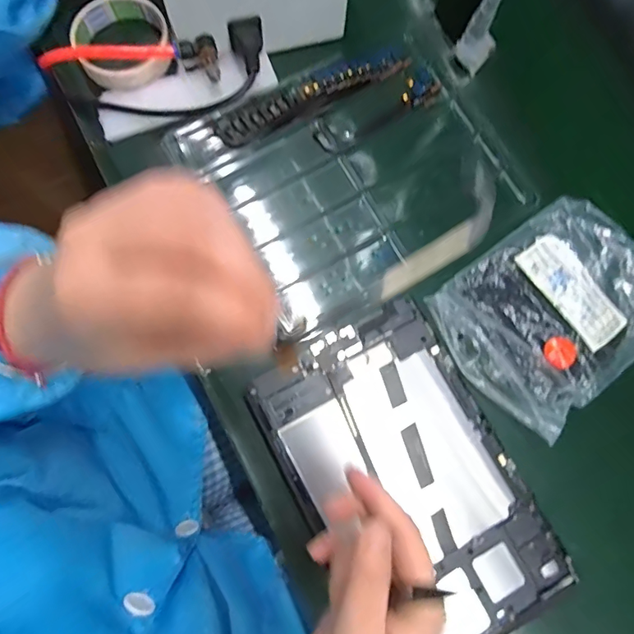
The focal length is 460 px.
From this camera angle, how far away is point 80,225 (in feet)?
0.531

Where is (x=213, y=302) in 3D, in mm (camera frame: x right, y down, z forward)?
(-34, -5, 149)

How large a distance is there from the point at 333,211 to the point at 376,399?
0.552 ft

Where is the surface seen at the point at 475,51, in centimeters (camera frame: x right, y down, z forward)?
(14.2, -23.8, 42.1)

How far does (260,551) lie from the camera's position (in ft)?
1.428

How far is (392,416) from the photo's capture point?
0.347 meters

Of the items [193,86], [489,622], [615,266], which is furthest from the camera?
[193,86]

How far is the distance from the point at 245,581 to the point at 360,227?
319 millimetres

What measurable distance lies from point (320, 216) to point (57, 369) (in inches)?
9.70

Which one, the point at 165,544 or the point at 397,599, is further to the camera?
the point at 165,544

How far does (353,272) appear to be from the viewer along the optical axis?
1.303ft

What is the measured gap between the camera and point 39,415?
1.455 feet

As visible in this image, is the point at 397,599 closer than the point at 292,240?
Yes

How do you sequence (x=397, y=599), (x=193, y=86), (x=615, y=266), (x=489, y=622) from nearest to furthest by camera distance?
(x=397, y=599), (x=489, y=622), (x=615, y=266), (x=193, y=86)

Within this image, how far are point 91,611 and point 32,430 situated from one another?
0.245 m

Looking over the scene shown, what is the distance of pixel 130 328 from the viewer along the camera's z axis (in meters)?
0.149

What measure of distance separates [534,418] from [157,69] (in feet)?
1.423

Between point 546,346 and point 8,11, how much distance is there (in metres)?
0.544

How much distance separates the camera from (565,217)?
0.393 m

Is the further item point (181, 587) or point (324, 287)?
point (324, 287)

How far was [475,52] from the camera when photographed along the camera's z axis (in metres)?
0.423

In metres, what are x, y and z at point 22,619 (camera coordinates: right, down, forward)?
(-0.129, 0.133, 0.198)

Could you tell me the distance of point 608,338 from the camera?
1.216ft
